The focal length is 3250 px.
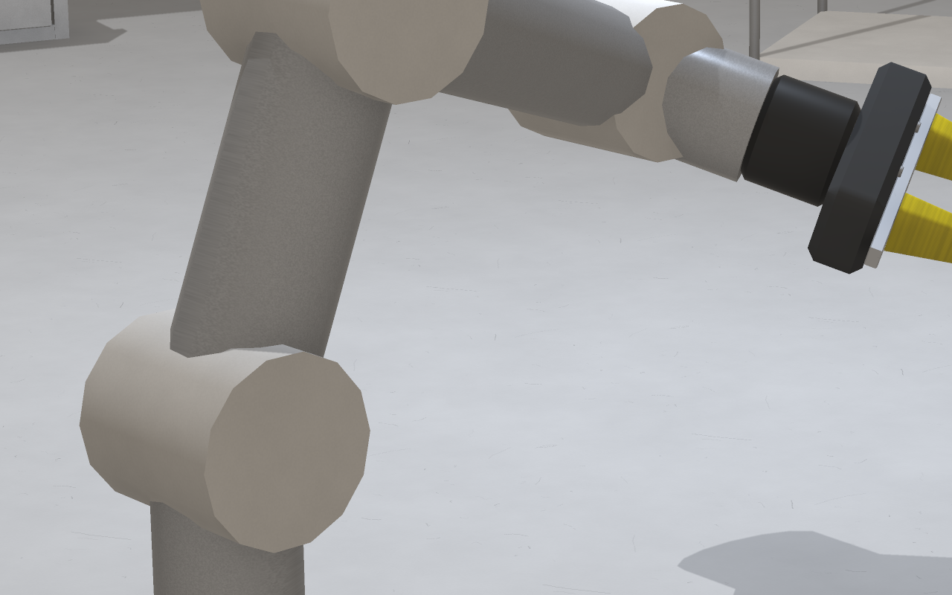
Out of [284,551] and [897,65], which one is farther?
[897,65]

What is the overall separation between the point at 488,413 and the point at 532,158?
61.7 cm

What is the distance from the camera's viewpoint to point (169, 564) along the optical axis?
1.137 m

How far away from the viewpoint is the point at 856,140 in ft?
4.681

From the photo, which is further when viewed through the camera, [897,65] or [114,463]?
[897,65]

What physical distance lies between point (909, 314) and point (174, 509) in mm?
857

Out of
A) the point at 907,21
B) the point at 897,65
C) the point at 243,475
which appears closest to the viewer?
the point at 243,475

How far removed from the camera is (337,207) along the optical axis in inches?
44.21

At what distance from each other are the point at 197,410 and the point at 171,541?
0.058 m

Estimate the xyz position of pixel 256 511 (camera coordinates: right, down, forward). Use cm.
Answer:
(-7.5, 7.3, 111.1)

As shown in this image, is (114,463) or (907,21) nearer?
(114,463)

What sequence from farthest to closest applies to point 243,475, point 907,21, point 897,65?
point 907,21 → point 897,65 → point 243,475

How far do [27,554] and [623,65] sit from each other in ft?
1.229

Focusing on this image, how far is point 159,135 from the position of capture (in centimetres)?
241.4

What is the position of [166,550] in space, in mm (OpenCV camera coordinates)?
(-108, 88, 1136)

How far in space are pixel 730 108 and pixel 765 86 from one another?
1.9 centimetres

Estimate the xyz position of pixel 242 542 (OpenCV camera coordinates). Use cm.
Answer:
(-8.0, 8.4, 111.0)

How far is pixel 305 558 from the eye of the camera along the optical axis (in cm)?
150.8

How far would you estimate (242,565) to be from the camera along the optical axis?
3.706ft

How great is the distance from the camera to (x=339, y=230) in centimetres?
112.6

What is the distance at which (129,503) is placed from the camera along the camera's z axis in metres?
1.588

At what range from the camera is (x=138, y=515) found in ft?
5.153

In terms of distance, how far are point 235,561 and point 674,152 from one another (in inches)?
15.45
